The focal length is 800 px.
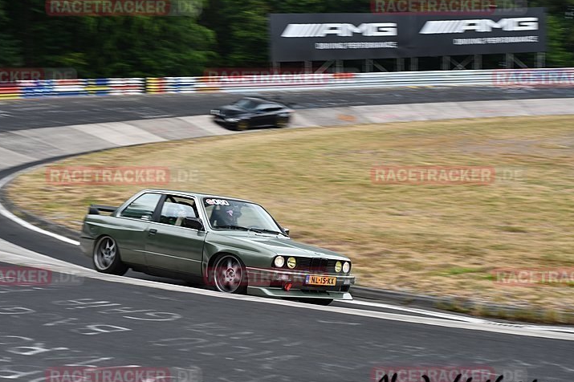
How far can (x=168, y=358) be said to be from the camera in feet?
19.5

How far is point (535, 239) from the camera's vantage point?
14.9 m

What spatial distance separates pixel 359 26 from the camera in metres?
50.5

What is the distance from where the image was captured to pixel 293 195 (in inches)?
778

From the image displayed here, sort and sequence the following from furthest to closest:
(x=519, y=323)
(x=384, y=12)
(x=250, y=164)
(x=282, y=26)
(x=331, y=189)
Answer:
(x=384, y=12) → (x=282, y=26) → (x=250, y=164) → (x=331, y=189) → (x=519, y=323)

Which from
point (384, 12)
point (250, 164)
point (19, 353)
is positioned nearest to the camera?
point (19, 353)

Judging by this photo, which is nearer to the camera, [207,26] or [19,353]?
[19,353]

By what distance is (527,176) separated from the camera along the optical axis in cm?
2260

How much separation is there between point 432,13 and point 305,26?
8.87 metres

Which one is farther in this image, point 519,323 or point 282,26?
point 282,26

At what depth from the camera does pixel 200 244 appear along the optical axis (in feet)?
32.0

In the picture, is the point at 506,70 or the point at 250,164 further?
the point at 506,70

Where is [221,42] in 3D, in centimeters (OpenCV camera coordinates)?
(-510, -1168, 6286)

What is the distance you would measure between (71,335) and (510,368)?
3.47m

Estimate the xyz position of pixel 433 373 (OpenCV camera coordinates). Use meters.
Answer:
(1.08, 1.34, 5.86)

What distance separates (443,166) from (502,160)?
8.28 feet

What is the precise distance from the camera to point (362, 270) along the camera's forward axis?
1219cm

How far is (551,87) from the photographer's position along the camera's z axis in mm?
48013

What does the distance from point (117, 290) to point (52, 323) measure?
5.67 ft

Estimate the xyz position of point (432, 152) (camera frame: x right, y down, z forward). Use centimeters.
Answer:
(498, -133, 2747)

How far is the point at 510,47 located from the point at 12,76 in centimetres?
3226

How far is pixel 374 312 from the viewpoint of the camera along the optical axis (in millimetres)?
8294

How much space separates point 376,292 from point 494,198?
954cm
